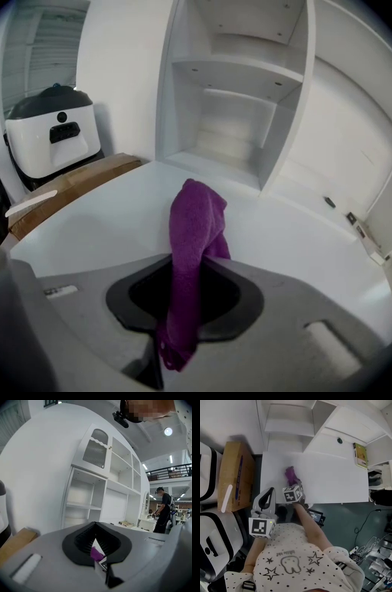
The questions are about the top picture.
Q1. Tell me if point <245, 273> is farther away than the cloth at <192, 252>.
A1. no

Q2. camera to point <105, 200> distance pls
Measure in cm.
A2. 15.5 centimetres

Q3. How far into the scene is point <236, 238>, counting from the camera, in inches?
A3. 5.9 inches

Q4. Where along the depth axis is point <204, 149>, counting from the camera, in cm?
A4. 42.8 centimetres

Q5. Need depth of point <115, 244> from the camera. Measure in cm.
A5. 10.9 centimetres

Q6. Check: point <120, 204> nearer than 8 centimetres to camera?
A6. no

